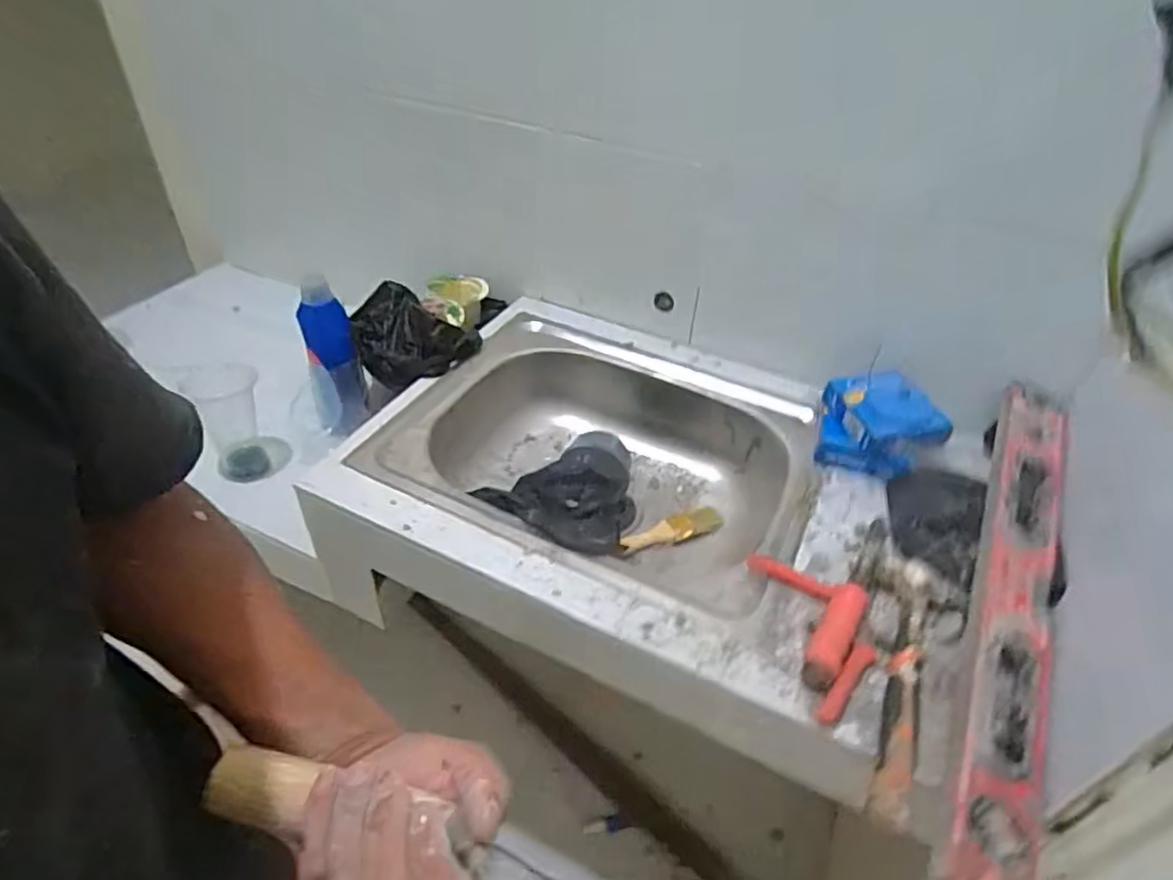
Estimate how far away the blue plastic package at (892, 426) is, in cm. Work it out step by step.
Edge pixels: (818, 427), (953, 427)
Actual size ≈ 16.5 cm
Size in the image = 953 − 818 = 135 px
Focal length ≈ 680 px
Depth = focal length × actual size / size in the image = 680 × 16.5 / 135 = 83.1 cm
